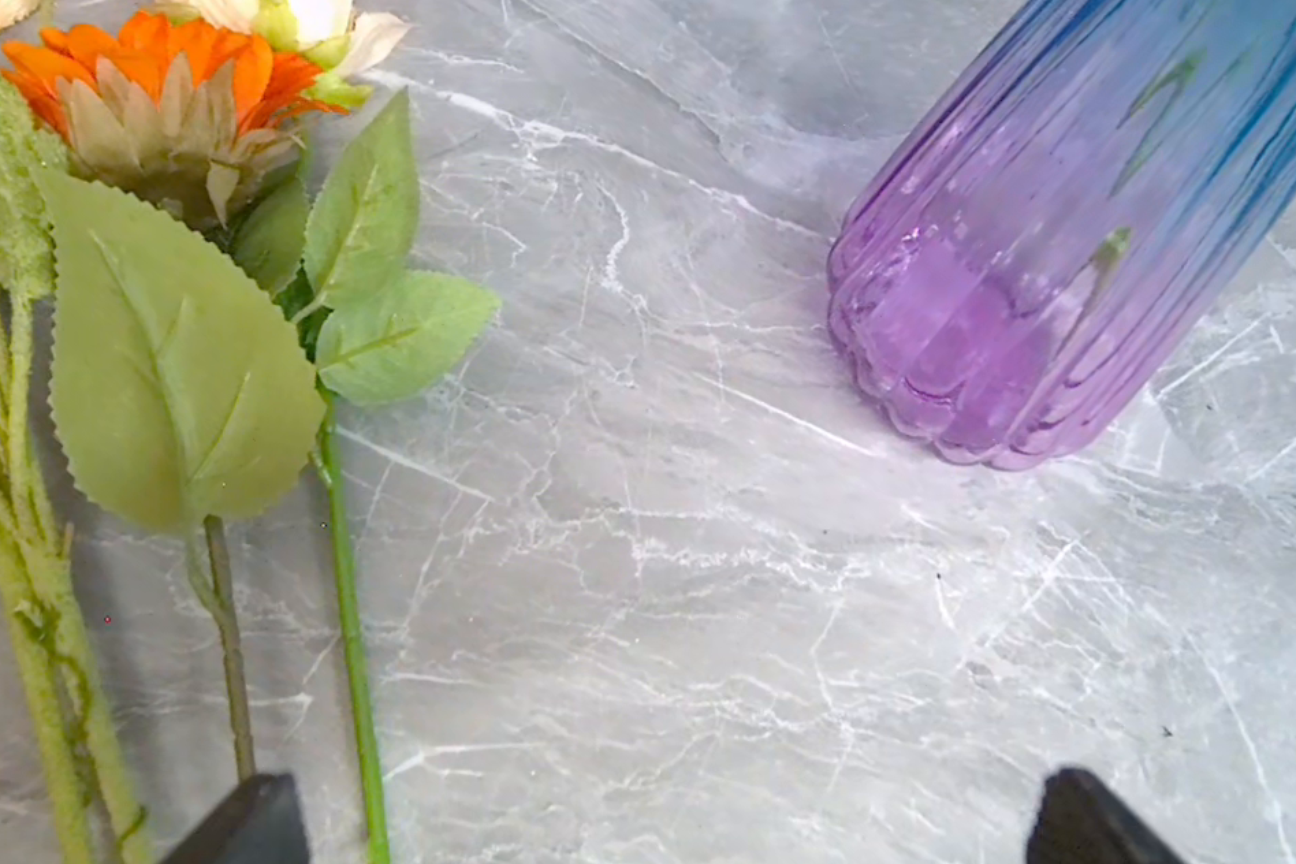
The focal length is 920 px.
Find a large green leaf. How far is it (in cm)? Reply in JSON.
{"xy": [362, 226], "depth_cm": 27.0}
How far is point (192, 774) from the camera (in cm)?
23.8
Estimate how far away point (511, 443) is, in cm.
29.1
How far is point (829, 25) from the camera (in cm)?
40.2
